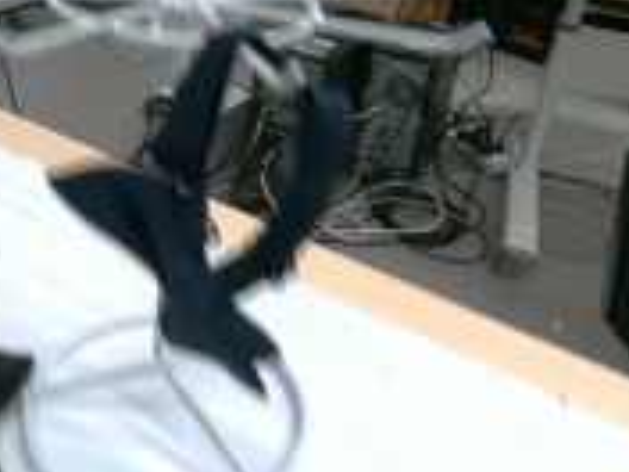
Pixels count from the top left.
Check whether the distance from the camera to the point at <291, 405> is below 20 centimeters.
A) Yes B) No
B) No
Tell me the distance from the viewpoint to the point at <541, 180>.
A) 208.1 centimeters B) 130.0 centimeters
A) 208.1 centimeters
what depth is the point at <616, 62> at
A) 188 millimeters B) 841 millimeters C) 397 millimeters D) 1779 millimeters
D) 1779 millimeters
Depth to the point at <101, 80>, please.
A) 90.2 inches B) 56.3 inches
A) 90.2 inches
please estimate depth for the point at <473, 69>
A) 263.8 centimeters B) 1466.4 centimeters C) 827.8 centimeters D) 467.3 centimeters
A) 263.8 centimeters
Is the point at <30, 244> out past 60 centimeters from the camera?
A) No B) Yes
A) No
